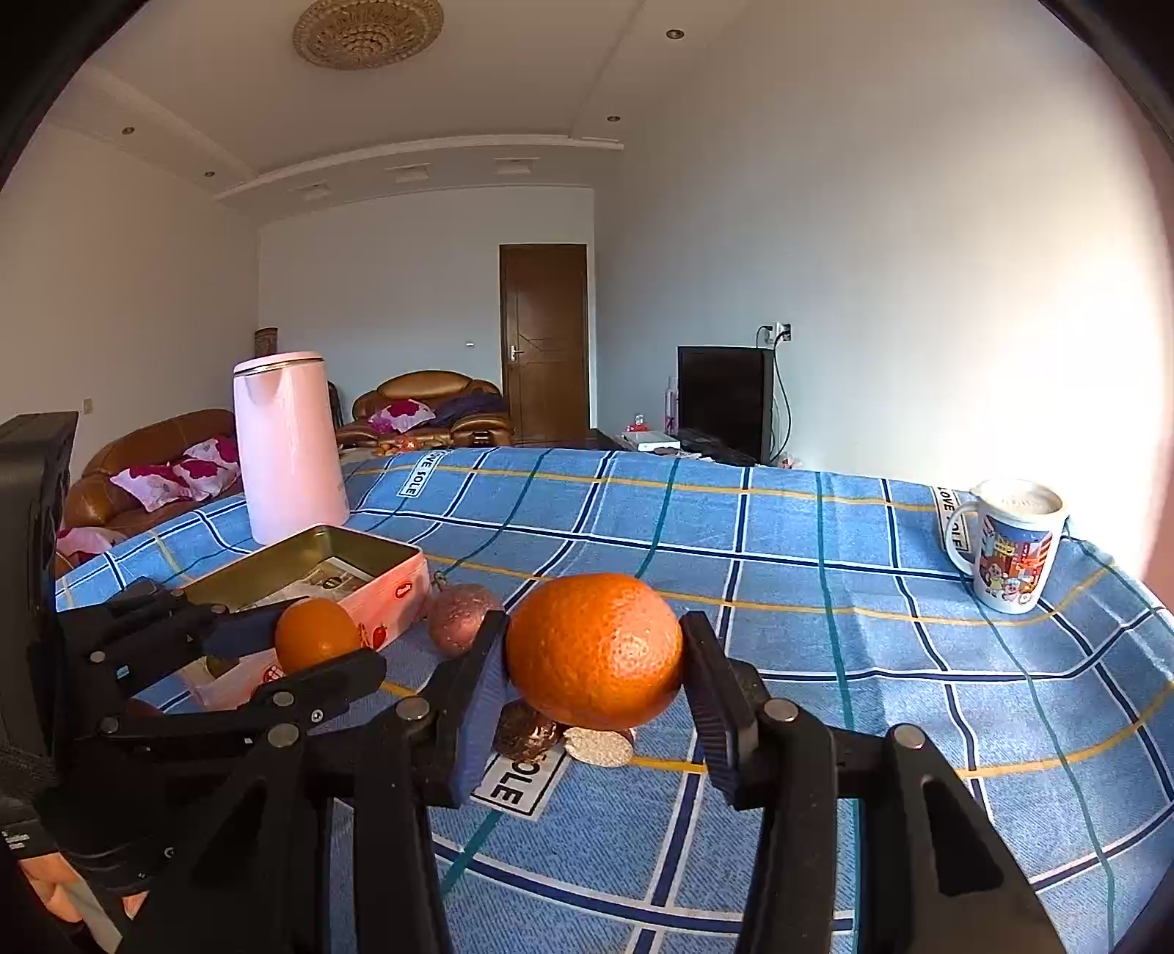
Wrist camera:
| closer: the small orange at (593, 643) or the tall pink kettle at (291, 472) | The small orange. |
